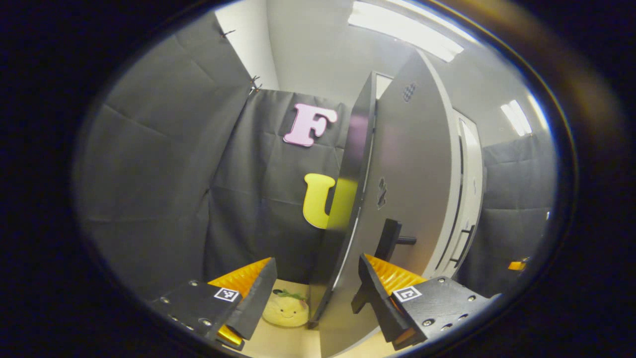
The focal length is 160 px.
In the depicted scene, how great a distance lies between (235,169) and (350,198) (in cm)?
72.9

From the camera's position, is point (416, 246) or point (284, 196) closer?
point (416, 246)

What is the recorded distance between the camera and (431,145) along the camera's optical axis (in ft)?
0.546

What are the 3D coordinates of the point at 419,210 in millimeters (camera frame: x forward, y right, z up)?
(169, 129, -43)

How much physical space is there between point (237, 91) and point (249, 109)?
18.4 centimetres

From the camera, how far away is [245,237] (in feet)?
2.679

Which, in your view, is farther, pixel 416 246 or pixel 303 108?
pixel 303 108

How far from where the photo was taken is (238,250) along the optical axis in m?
0.801

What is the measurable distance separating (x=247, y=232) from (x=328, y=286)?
0.640 metres

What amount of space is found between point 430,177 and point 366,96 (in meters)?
0.480

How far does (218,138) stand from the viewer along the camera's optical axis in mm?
783

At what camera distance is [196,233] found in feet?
2.116

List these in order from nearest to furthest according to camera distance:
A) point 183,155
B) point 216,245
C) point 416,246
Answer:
point 416,246
point 183,155
point 216,245

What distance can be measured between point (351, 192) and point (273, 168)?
1.905 feet

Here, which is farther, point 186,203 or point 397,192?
point 186,203

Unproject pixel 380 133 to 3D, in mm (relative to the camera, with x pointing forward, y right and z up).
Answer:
(376, 163, 142)

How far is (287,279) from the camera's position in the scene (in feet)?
2.679

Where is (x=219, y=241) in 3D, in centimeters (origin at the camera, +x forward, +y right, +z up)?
(78.4, -61.5, -42.9)

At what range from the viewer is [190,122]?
521mm

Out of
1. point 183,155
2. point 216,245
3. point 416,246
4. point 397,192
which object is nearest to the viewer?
point 416,246

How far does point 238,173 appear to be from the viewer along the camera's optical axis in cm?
85.4

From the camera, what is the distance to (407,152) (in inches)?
9.06

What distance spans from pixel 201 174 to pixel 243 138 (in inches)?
14.35
